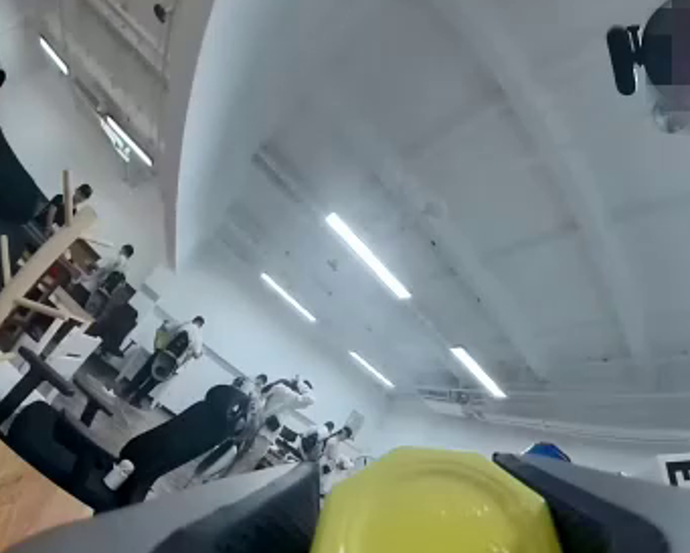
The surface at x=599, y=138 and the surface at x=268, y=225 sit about 15.1 feet from each other.
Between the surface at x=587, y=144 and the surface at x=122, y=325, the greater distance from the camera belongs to the surface at x=122, y=325.
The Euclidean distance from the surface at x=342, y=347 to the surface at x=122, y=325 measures 14.3 feet.
